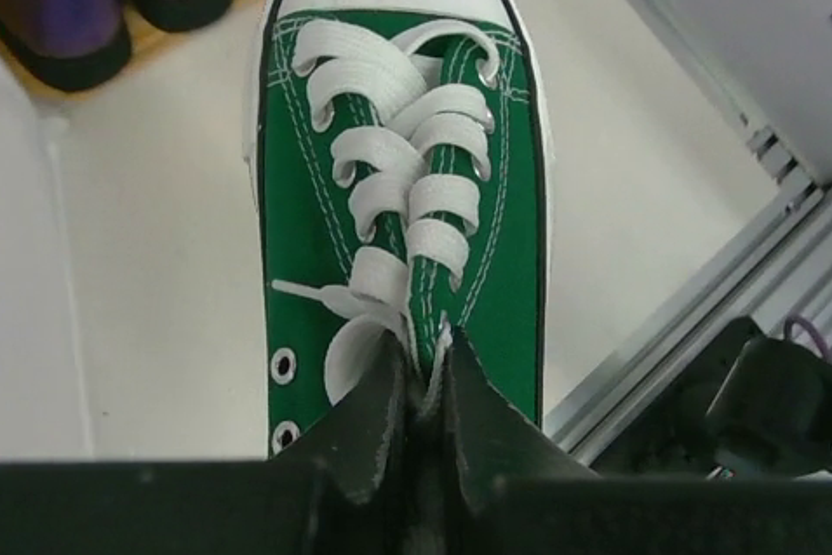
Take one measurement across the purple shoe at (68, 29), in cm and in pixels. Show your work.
Real size ≈ 7.6 cm
Opposite edges: (15, 55), (118, 5)
Size in the image = sqrt((118 - 15)^2 + (55 - 5)^2) = 114 px
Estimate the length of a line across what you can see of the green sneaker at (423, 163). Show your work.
Real size ≈ 7.3 cm
Opposite edges: (255, 178), (546, 153)
Size in the image = sqrt((546 - 255)^2 + (178 - 153)^2) = 292 px
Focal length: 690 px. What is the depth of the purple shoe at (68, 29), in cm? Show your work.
Distance from the camera = focal length * real size / size in the image = 690 * 7.6 / 114 = 46.0 cm
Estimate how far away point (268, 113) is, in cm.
16.7
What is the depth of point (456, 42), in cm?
17.7
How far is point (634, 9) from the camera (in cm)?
64.1
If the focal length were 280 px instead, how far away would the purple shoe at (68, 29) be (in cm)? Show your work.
Distance from the camera = focal length * real size / size in the image = 280 * 7.6 / 114 = 18.7 cm
